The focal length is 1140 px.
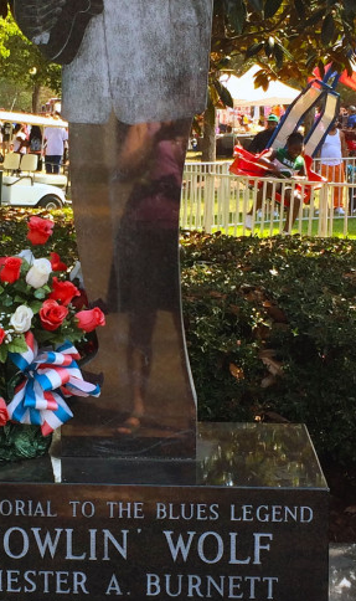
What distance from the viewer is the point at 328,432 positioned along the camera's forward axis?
569 centimetres

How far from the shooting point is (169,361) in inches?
159

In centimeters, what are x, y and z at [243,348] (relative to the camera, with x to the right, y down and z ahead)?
(32, 23, 553)

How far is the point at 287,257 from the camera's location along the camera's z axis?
765 cm

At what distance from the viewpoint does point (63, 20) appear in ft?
12.7

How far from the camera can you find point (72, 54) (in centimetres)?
393

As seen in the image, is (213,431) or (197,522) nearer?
(197,522)

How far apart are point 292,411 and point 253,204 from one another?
25.2 ft

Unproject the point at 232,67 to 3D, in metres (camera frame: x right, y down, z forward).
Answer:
(0.47, -2.00, 9.73)

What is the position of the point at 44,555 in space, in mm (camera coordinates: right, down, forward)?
(-433, 821, 3680)

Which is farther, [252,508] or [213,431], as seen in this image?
[213,431]

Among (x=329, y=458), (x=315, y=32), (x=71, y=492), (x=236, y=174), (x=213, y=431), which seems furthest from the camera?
(x=236, y=174)

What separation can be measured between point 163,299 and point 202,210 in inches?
433

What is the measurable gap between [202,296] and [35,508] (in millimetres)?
2381

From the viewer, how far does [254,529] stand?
145 inches

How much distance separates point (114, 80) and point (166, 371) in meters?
1.03

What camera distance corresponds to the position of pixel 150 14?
3.84 metres

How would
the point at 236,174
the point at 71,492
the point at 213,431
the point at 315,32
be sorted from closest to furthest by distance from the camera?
1. the point at 71,492
2. the point at 213,431
3. the point at 315,32
4. the point at 236,174

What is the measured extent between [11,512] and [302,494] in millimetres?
929

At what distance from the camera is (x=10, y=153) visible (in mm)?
27883

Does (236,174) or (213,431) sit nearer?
(213,431)

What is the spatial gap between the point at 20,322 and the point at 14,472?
1.66ft

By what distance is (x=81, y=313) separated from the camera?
3.88 m
